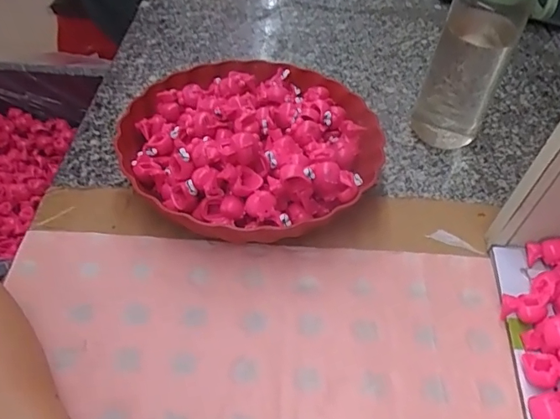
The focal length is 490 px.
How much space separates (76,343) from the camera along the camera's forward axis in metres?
0.357

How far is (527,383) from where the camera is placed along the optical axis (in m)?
0.348

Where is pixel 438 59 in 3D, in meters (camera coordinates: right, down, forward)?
(0.159, -0.152, 0.494)

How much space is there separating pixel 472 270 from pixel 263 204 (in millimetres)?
193

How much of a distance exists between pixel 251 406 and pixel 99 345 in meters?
0.120

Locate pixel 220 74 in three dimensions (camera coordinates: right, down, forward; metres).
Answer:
(-0.062, -0.139, 0.505)

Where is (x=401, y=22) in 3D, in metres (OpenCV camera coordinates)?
(0.168, -0.259, 0.678)

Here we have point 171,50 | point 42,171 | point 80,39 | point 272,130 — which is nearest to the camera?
point 272,130

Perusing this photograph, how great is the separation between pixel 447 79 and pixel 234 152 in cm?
25.7

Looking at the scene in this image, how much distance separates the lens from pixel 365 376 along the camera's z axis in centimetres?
35.8

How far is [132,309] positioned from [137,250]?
0.178 feet

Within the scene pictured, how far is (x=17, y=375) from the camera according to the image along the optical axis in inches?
11.42

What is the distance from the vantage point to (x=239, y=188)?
385 millimetres

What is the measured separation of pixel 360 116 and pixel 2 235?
1.397 feet

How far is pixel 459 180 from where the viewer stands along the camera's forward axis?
499mm

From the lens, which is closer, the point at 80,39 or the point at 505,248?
the point at 505,248

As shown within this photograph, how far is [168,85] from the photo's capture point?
484 mm

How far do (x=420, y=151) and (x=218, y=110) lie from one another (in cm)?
22.2

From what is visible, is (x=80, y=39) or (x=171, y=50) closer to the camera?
(x=171, y=50)

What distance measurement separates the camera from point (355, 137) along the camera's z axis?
0.475 meters

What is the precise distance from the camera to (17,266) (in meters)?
0.383

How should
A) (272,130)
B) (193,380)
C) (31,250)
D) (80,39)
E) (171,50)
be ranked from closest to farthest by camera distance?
1. (193,380)
2. (31,250)
3. (272,130)
4. (171,50)
5. (80,39)
